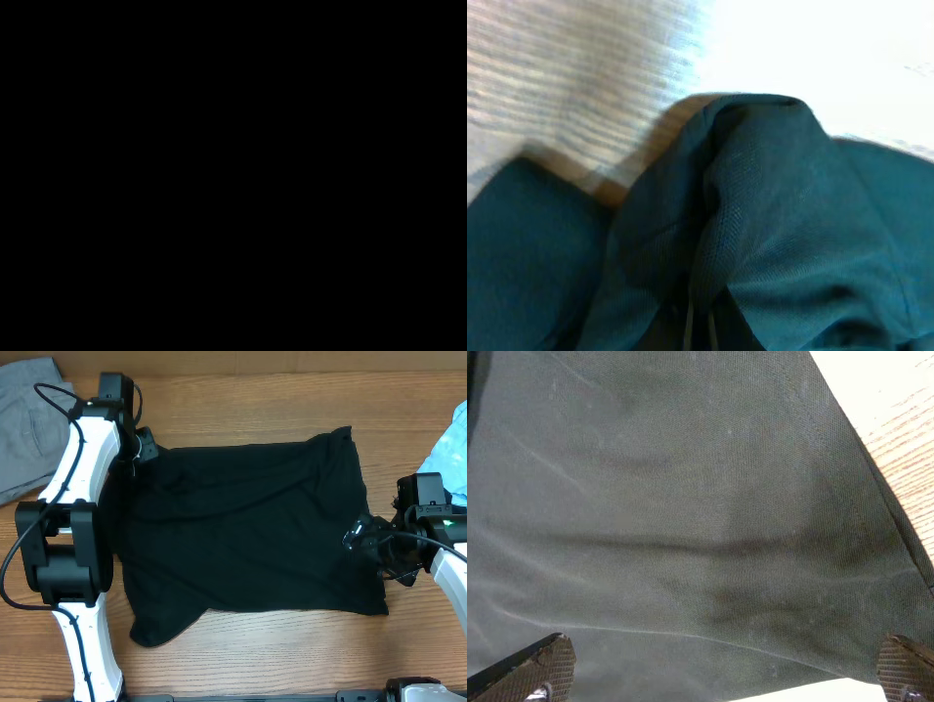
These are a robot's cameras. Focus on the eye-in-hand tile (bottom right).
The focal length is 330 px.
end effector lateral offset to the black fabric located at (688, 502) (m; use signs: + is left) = 0.023
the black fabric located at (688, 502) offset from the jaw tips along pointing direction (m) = 0.118
